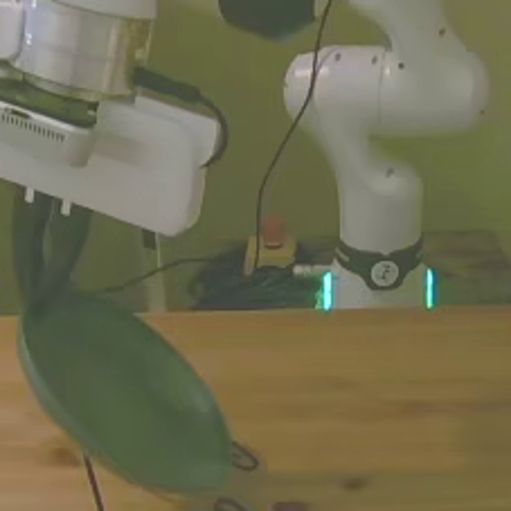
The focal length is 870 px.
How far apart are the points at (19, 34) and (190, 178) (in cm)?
13.2
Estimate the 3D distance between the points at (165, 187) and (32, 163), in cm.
9.4
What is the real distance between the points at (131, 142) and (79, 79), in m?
0.051
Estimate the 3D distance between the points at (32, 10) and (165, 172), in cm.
12.1
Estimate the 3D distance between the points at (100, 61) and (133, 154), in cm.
6.1
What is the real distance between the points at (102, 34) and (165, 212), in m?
0.113
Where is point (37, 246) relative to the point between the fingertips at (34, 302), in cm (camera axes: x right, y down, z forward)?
0.9, -3.7, -3.1
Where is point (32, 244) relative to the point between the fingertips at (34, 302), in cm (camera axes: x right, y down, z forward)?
0.6, -3.8, -3.2
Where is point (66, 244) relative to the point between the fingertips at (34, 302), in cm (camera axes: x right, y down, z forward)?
3.0, -3.9, -3.0
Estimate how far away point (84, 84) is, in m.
0.529
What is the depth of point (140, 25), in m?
0.531
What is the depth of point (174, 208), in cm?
56.5
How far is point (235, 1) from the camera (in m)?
0.561
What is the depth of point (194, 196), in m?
0.573
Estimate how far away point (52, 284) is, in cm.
63.7
